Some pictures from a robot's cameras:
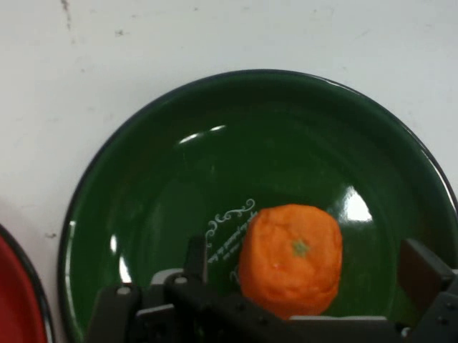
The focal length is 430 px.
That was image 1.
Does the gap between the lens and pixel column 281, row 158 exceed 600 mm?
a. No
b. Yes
a.
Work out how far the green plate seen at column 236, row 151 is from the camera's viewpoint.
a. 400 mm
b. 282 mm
b.
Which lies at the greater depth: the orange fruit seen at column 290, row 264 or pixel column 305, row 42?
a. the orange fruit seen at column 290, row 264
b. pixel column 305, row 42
b.
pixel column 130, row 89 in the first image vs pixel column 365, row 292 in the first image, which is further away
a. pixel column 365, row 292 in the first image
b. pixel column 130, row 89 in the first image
b.
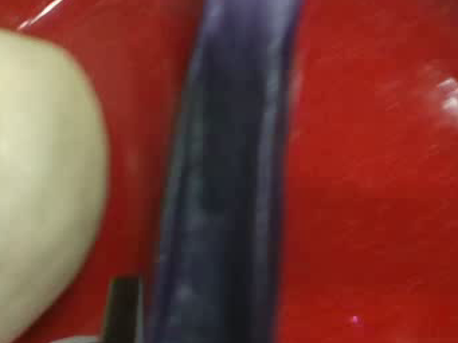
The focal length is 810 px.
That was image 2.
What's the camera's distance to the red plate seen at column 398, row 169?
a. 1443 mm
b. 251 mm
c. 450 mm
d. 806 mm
b.
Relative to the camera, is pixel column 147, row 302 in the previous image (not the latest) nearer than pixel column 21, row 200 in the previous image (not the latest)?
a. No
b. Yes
b.
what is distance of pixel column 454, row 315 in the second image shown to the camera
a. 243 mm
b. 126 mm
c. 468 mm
a.
